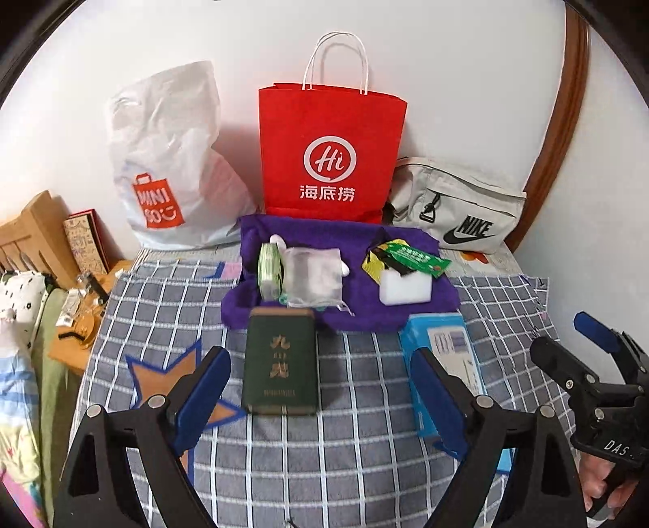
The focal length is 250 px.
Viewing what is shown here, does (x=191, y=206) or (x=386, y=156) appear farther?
(x=386, y=156)

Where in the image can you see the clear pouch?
(312, 276)

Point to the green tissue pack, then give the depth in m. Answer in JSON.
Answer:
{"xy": [270, 270], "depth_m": 0.341}

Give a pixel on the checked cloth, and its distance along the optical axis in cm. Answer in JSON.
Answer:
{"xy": [325, 467], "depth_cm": 23.1}

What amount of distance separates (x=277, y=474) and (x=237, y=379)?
132 mm

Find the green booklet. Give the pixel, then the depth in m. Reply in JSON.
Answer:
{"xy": [281, 362], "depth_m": 0.253}

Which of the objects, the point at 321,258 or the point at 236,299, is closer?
the point at 236,299

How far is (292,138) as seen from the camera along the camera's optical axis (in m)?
0.34

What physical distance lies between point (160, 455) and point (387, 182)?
457mm

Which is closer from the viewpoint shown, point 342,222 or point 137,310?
point 137,310

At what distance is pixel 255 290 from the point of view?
358 mm

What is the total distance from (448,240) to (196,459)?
57.8cm

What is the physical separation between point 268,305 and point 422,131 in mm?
475

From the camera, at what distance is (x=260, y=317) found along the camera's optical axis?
28.8 centimetres

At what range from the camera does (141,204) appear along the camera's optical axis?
320 millimetres

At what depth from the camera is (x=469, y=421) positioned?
61 millimetres

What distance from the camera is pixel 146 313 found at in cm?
33.4

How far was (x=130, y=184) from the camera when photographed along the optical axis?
289mm

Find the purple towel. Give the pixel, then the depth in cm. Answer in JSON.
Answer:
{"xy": [403, 315], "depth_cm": 33.8}

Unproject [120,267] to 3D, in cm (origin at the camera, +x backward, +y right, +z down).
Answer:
(-61.1, -64.5, -4.9)

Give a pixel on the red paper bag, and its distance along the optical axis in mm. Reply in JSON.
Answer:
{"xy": [331, 150], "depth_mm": 360}

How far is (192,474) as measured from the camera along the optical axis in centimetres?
20.0

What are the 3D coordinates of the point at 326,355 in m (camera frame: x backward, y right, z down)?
(-0.328, 0.008, 0.099)
